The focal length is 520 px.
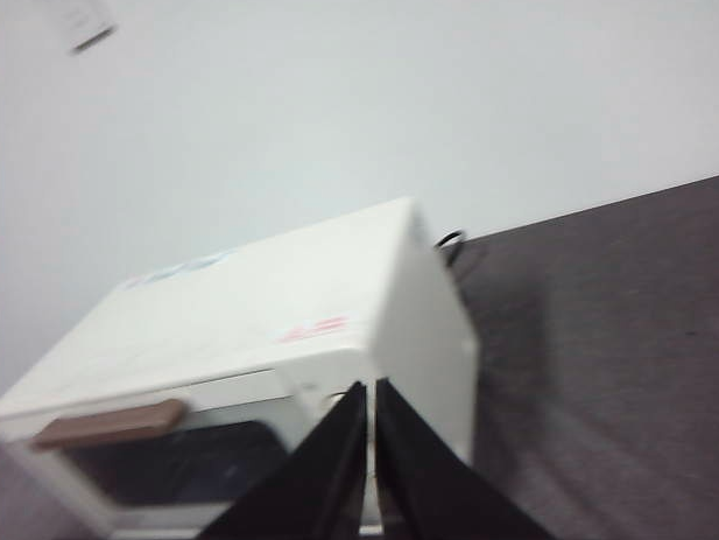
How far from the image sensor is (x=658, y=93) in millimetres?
613

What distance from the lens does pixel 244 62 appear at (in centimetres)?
69.0

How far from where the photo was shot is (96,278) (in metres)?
0.951

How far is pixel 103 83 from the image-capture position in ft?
2.424

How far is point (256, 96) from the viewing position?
0.711 meters

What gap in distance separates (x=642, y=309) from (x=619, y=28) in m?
0.318

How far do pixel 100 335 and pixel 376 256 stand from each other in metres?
0.274

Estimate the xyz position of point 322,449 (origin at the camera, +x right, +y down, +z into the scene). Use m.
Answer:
(-0.006, 0.030, 0.089)

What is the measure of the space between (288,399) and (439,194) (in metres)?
0.478

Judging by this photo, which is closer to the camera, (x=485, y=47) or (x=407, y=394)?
(x=407, y=394)

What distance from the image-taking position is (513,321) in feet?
1.918

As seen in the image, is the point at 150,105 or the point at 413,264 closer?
the point at 413,264

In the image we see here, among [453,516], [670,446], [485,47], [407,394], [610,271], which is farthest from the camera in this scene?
[485,47]

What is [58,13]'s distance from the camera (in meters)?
0.698

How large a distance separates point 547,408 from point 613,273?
0.203 meters

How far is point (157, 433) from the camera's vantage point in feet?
1.149

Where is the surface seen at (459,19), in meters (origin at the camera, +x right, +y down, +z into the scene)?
(0.117, -0.293, 0.616)

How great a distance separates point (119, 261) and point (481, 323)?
638 millimetres

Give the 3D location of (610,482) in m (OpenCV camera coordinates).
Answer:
(0.184, 0.156, 0.384)

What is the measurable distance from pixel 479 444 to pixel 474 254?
0.339 meters

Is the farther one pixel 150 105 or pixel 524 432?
pixel 150 105

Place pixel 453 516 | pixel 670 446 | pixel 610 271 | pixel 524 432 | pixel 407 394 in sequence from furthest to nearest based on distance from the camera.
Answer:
pixel 610 271
pixel 524 432
pixel 670 446
pixel 407 394
pixel 453 516

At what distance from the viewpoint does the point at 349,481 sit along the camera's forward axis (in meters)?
0.088
